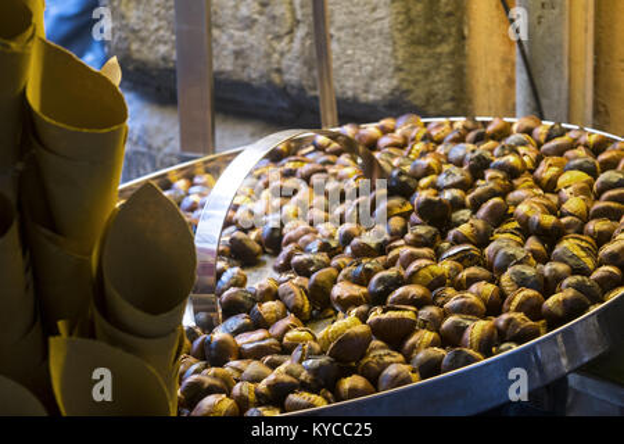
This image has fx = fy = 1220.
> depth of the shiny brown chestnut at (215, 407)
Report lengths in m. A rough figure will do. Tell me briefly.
Roughly 0.88 m.
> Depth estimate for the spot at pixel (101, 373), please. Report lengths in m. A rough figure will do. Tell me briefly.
Its depth is about 0.66 m.
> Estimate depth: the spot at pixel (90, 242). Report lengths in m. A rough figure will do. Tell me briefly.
The spot at pixel (90, 242) sits about 0.68 m away.
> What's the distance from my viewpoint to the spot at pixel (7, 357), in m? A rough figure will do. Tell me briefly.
0.67 m or so.
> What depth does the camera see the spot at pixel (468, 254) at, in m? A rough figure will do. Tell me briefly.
1.10 m, roughly.
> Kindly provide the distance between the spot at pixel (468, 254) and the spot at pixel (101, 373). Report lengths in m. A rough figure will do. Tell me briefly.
Around 0.51 m, point to point.
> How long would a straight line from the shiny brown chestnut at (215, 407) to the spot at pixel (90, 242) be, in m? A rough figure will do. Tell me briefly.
Somewhere around 0.24 m.
